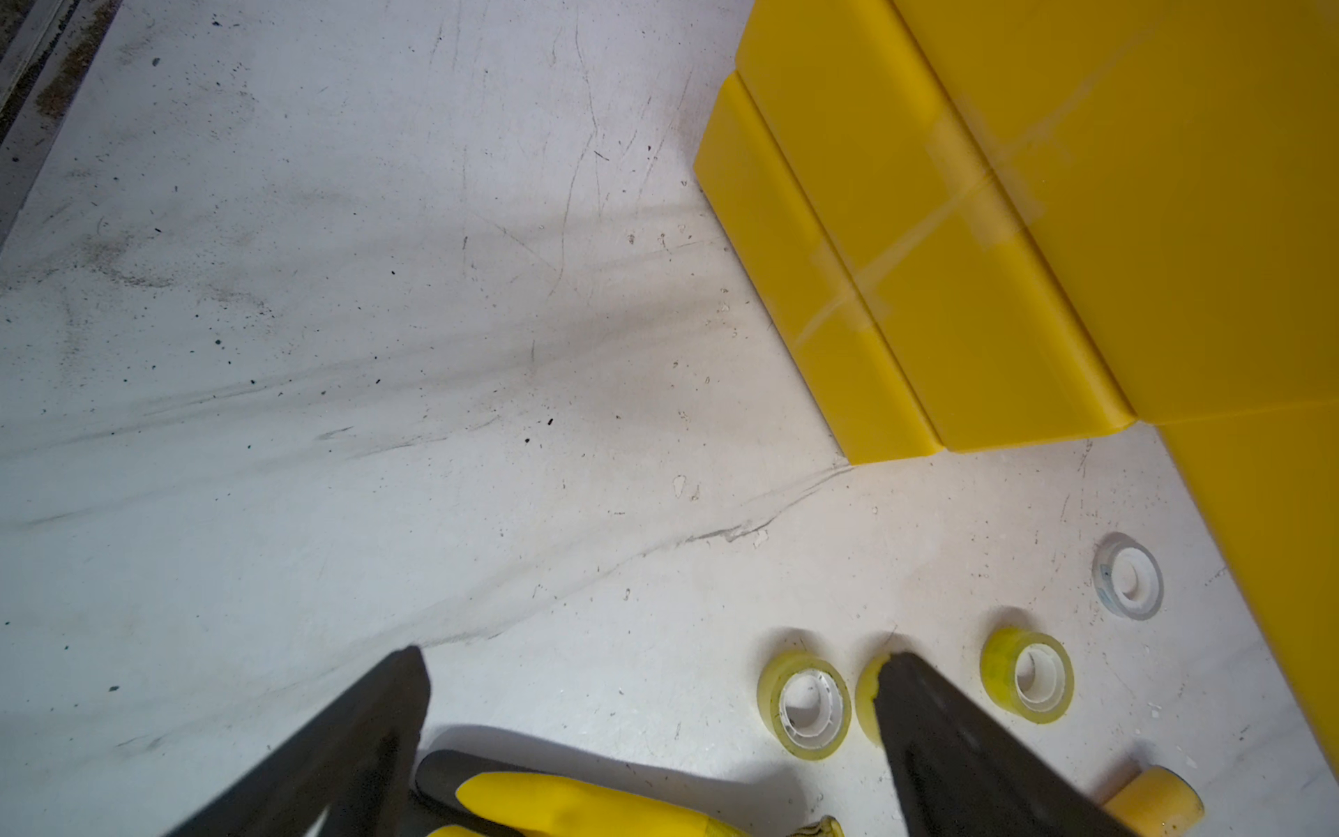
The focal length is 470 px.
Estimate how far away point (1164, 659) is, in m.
0.311
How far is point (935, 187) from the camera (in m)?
0.164
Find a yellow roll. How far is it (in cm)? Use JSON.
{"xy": [1025, 660], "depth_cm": 28.9}
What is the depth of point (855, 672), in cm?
26.9
